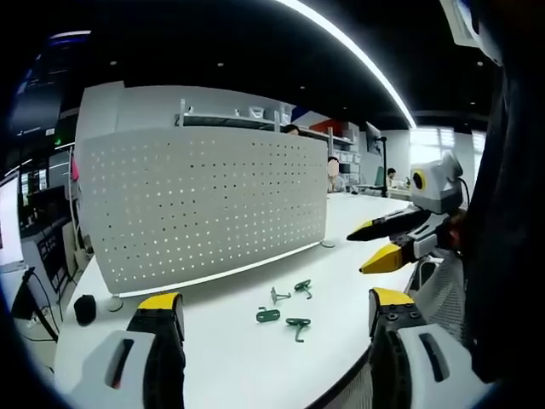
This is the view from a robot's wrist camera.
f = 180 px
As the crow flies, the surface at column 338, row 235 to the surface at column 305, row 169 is 34 cm.
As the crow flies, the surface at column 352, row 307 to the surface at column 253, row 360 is 22 cm.
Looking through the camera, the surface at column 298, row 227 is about 57 cm away.
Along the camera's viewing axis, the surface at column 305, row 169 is 55 cm out.
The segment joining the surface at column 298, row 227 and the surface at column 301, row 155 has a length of 22 cm.
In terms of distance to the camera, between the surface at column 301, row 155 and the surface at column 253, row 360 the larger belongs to the surface at column 301, row 155.
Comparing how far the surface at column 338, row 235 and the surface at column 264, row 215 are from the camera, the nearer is the surface at column 264, row 215.
